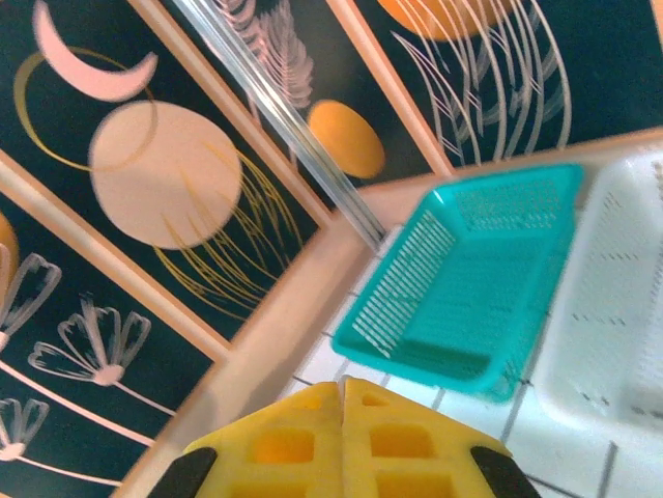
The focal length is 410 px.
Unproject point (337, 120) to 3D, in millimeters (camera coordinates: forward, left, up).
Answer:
(774, -11, 250)

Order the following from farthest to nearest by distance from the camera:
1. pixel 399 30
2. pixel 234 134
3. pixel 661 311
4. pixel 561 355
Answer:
pixel 234 134
pixel 399 30
pixel 661 311
pixel 561 355

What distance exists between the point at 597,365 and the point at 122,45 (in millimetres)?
796

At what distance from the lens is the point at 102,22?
644 millimetres

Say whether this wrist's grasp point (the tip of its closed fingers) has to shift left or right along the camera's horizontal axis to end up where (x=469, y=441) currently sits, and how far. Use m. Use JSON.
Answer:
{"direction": "right", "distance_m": 0.020}

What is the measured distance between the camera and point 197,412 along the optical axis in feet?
2.393

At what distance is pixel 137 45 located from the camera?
2.214 feet

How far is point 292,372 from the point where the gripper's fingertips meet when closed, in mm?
777

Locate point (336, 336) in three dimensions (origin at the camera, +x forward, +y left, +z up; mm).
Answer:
(589, -7, -120)

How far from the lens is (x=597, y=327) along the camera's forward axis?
41.2cm

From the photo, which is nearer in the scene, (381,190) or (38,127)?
(38,127)

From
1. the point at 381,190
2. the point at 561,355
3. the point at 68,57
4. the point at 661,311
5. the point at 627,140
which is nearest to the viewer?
the point at 561,355

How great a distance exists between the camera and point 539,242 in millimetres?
614

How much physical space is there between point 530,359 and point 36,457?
2.291ft

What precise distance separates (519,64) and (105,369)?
742mm

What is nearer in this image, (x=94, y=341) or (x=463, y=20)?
(x=463, y=20)

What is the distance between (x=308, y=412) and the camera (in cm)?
7.5

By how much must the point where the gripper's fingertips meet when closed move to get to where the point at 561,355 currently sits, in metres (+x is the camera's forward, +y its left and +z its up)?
(0.284, -0.212, -0.060)

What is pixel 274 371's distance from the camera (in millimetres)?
823

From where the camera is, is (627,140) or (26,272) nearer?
(627,140)

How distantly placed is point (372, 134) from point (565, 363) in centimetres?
51.2

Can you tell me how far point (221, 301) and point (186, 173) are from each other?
23.9cm

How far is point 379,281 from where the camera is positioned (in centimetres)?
63.8

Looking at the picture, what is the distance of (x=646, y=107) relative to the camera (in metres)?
0.466

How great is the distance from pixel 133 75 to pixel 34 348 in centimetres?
45.2

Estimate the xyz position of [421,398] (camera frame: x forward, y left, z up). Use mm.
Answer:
(552, -122, -197)

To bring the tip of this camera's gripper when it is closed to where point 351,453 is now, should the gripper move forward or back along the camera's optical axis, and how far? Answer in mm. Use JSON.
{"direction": "back", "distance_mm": 31}
